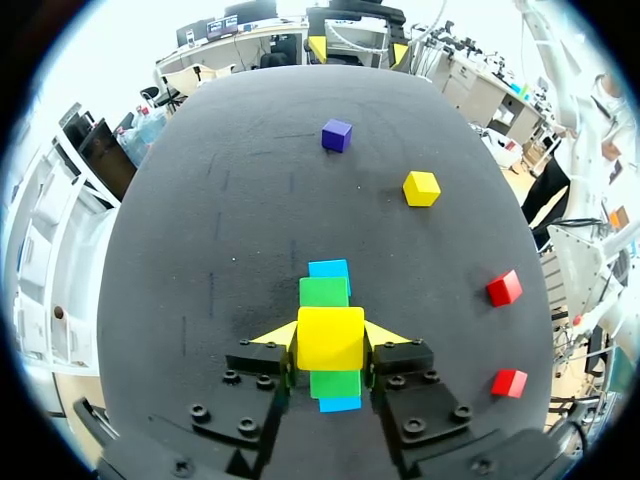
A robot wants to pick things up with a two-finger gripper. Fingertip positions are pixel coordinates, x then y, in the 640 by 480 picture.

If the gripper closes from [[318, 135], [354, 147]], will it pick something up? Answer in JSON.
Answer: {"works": true}

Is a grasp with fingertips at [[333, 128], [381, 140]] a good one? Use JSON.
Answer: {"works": false, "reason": "slips"}

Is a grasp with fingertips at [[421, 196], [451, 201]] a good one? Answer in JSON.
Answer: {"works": false, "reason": "finger_hits_object"}

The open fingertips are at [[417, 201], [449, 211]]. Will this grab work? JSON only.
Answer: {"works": false, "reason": "finger_hits_object"}

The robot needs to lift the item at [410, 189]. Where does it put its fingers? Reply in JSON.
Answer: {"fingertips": [[401, 196], [436, 203]]}

